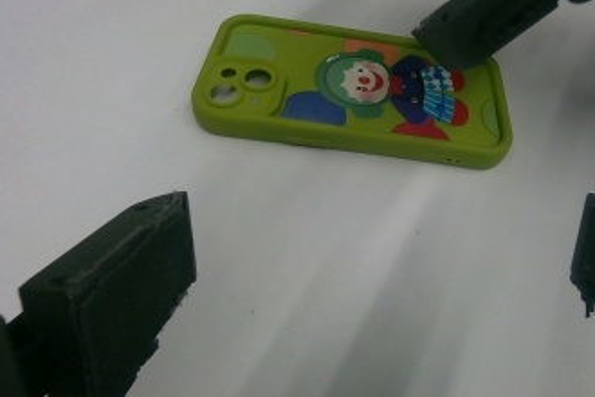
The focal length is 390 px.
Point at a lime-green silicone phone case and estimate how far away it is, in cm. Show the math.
Position in the image: (312, 85)
Edge pixels: (201, 70), (505, 110)
Size in pixels = √((505 - 201)² + (110 - 70)²) = 307 px
Real size ≈ 15.0 cm
Distance from the camera = focal length · real size / size in pixels = 390 · 15.0 / 307 = 19.1 cm
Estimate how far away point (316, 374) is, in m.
0.133
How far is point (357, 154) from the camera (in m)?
0.185
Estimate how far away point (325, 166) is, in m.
0.179
